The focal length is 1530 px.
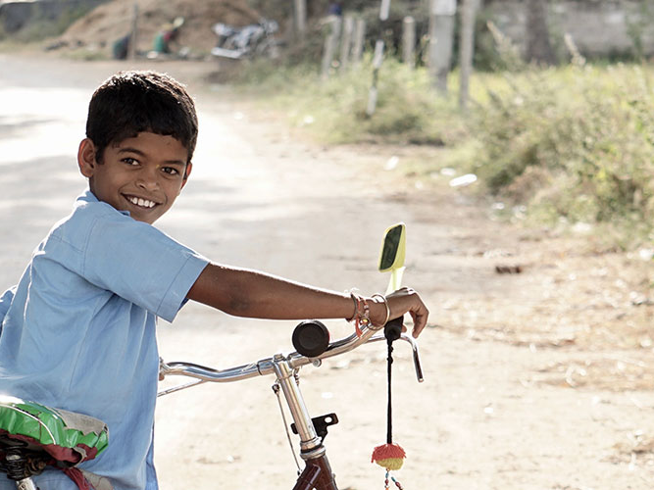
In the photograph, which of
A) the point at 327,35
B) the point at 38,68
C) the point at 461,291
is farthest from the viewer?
the point at 38,68

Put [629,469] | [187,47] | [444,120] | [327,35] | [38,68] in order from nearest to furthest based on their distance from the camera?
1. [629,469]
2. [444,120]
3. [327,35]
4. [38,68]
5. [187,47]

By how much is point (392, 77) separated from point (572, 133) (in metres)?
6.00

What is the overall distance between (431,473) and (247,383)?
1426 millimetres

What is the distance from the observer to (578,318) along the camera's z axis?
22.9ft

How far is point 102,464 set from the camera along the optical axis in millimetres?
2413

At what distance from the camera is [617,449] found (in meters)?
4.88

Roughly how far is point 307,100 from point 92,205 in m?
16.9

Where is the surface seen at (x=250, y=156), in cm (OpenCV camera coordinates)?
(-71, -83, 1432)

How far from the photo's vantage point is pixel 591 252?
28.6 feet

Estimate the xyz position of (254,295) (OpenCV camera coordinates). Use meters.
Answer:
(-0.11, 0.08, 2.38)

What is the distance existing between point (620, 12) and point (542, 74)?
50.3ft

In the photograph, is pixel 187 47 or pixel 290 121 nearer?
pixel 290 121

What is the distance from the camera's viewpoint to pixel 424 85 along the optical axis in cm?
1768

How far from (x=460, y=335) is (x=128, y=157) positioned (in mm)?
4267

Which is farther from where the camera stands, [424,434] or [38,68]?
[38,68]

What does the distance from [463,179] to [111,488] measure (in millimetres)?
9893

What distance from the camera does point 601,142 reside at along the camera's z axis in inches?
383

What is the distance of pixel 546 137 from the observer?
11464 millimetres

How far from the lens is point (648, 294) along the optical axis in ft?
24.0

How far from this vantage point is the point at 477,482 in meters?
4.50

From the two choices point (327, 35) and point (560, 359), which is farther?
point (327, 35)

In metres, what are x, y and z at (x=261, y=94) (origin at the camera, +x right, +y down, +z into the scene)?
(-0.97, -2.22, 22.67)
